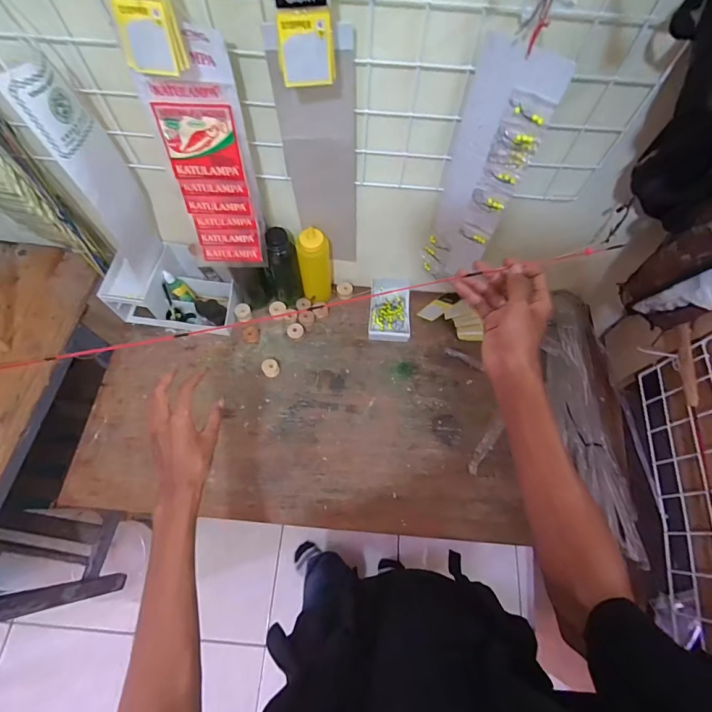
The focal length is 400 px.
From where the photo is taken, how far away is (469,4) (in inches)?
15.81

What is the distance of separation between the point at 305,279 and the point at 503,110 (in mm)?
456

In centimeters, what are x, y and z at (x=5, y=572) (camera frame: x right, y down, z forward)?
(-99.5, 61.5, 112.2)

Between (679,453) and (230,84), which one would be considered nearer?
(230,84)

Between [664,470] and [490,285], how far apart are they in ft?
1.784

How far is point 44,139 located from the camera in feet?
1.580

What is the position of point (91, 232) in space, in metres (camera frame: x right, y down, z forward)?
(-0.502, -0.235, 0.750)

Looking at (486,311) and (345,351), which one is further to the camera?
(345,351)

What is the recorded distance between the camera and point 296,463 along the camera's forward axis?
2.379 ft

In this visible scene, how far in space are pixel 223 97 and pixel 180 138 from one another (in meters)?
0.084

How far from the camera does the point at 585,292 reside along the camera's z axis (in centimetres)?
83.5

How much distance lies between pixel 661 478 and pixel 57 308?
1.158 m

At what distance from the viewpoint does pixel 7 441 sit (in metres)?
0.656

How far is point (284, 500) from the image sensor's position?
699 millimetres

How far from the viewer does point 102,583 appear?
38.22 inches

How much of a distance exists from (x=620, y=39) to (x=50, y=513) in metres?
1.419

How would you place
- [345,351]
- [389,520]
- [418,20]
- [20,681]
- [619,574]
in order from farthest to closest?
[20,681], [345,351], [389,520], [418,20], [619,574]

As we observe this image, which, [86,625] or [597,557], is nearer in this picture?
[597,557]

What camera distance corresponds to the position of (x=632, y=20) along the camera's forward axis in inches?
15.76

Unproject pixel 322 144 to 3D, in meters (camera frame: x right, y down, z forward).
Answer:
(-0.047, -0.300, 0.560)

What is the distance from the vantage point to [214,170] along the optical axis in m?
0.555

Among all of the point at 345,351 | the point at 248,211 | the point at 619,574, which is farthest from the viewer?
the point at 345,351

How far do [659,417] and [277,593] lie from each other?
1.173 meters
